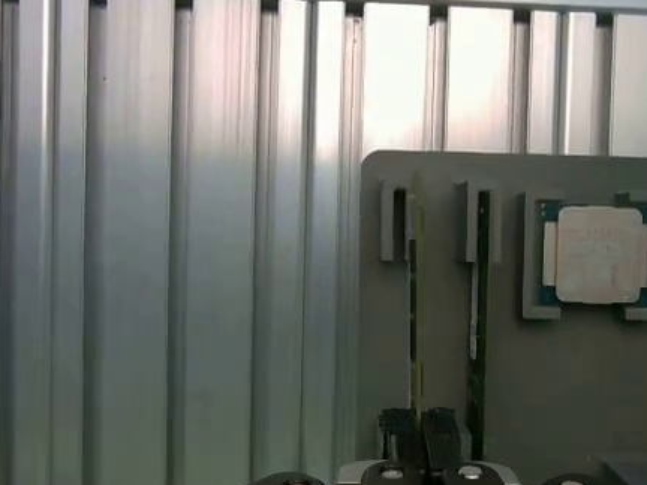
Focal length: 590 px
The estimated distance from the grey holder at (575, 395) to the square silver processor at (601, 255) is 2.7 inches.
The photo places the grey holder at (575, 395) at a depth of 10.5 inches.
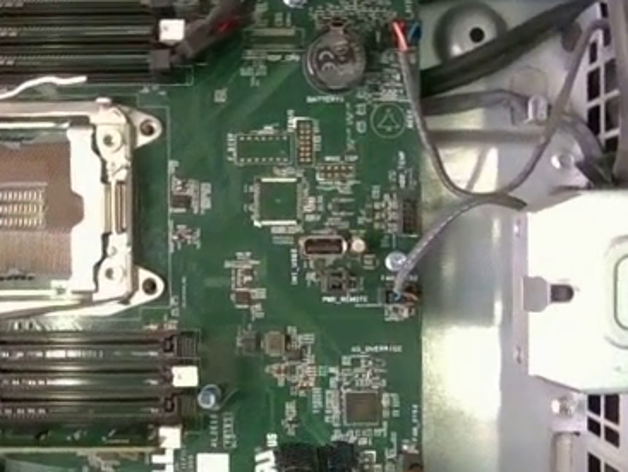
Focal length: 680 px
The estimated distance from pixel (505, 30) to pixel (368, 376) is 5.6 inches.
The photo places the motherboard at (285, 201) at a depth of 9.5 inches.
